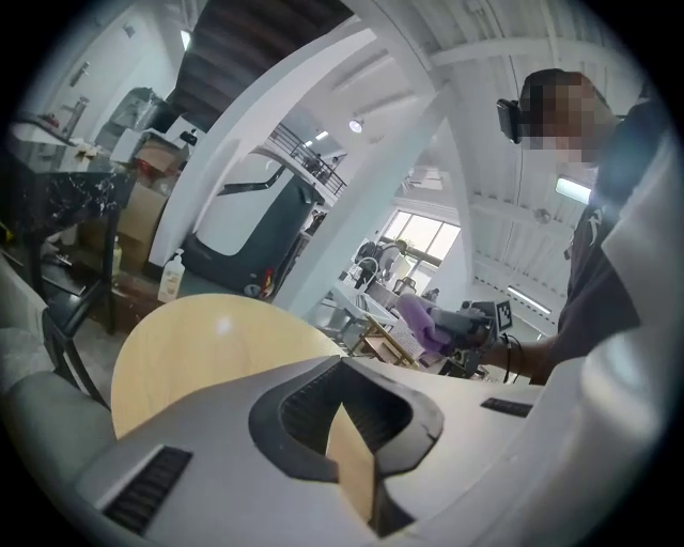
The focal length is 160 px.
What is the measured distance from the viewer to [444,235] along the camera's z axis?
5464 millimetres

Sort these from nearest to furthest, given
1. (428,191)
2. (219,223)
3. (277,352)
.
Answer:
1. (277,352)
2. (219,223)
3. (428,191)

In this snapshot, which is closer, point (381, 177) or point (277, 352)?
point (277, 352)

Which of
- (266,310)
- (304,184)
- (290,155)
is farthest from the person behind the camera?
(290,155)

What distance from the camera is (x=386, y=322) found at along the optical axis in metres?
1.066

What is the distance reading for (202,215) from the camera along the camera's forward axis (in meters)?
0.970

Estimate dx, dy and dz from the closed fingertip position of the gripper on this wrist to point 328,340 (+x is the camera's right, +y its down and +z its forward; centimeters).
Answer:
(-5.3, 18.0, 42.6)

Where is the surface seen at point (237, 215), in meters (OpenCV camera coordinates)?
(-0.669, -0.374, 0.906)

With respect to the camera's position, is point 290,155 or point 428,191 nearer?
point 290,155

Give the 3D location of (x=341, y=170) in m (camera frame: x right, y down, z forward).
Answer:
(-0.005, -4.129, 5.840)

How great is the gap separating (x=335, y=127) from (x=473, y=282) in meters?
6.844

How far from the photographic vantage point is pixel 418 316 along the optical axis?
0.732ft

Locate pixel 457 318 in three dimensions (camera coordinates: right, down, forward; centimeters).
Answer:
(18.4, 7.3, 21.8)

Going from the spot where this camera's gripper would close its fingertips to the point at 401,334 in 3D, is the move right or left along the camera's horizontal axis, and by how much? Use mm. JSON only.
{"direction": "right", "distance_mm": 368}

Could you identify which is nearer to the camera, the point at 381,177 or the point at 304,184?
the point at 381,177

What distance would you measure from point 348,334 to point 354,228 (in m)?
0.634

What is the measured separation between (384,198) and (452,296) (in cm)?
491.8

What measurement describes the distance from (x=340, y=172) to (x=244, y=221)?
622.7 centimetres

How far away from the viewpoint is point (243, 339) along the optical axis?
30.0cm

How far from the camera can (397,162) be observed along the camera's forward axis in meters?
0.891

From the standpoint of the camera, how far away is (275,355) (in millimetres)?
323

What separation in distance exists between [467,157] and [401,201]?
5.477 m

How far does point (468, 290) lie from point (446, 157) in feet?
14.123

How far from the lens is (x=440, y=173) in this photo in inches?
166.51

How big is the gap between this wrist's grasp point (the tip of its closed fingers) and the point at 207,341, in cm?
28.9

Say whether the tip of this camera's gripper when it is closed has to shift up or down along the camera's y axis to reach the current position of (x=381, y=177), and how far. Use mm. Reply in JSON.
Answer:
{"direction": "up", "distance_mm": 632}

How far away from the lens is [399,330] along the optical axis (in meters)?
0.964
